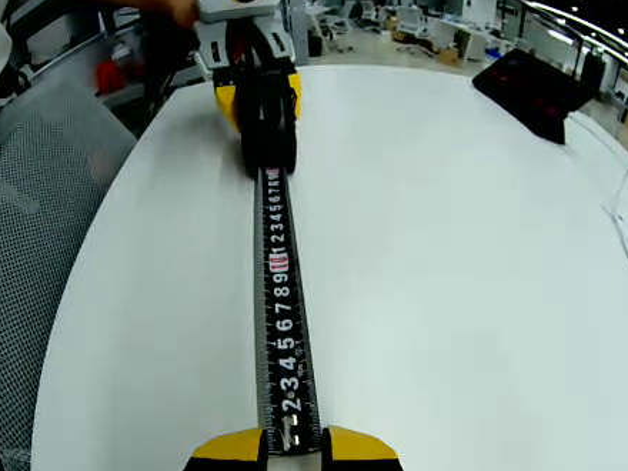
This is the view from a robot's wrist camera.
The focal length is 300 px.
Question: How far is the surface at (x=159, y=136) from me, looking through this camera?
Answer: It's roughly 330 mm from the lens.

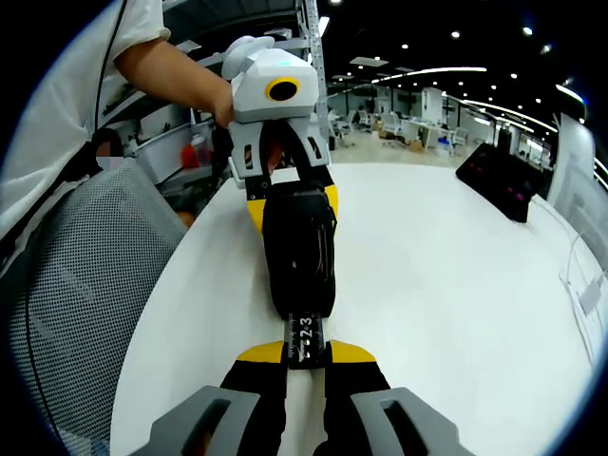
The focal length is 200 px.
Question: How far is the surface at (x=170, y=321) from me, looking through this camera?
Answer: It's roughly 140 mm from the lens.

